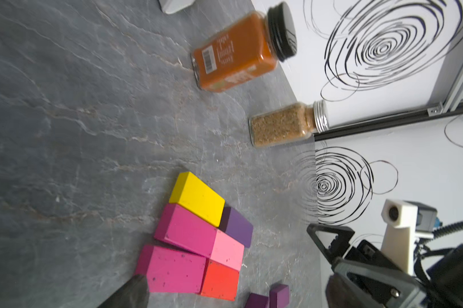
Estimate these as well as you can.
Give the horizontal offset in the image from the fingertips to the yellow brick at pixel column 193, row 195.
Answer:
Maybe 0.040 meters to the left.
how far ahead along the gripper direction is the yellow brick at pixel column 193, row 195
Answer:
0.089 meters ahead.
